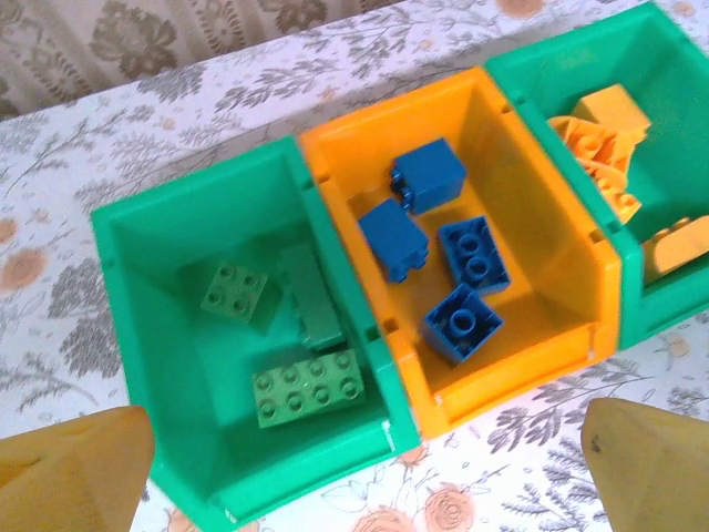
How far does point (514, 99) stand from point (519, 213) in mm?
67

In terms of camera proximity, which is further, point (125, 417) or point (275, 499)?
point (275, 499)

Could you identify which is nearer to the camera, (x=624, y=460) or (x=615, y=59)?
(x=624, y=460)

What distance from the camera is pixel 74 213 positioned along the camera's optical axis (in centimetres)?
32.5

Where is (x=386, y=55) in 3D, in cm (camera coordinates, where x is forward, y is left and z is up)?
(36.6, -2.4, 17.9)

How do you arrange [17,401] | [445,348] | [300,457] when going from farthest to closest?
[17,401] > [445,348] > [300,457]

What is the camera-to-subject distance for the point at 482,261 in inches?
10.66

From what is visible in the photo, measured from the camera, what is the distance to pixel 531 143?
237mm

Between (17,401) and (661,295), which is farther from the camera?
(17,401)

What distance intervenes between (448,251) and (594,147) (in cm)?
11.7

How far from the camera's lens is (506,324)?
0.908ft

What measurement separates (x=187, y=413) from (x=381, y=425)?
0.341 feet

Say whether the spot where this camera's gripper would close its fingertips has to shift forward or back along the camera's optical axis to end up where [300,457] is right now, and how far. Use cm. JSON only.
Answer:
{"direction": "forward", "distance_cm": 12.4}

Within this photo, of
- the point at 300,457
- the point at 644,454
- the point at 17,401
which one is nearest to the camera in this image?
the point at 644,454

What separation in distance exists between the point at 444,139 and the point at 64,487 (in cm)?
27.5

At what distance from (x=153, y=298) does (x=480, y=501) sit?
221 mm

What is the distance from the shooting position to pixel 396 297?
0.937ft

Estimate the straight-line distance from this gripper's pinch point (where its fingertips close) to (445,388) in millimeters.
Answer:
142

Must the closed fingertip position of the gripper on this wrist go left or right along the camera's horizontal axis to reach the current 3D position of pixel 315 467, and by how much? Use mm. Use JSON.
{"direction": "left", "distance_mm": 24}

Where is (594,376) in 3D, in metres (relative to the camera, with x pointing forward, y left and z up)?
(0.268, -0.148, -0.069)

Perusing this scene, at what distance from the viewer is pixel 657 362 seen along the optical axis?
269 millimetres

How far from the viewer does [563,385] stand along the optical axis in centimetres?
26.7

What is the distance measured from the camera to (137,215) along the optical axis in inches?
9.34

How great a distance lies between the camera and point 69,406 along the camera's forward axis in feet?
0.90

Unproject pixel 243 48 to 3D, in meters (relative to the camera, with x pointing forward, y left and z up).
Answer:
(0.391, 0.105, 0.200)

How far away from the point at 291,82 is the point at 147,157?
13.2cm

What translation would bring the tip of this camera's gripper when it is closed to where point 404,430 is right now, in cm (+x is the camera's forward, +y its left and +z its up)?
(12.8, -2.2, -5.0)
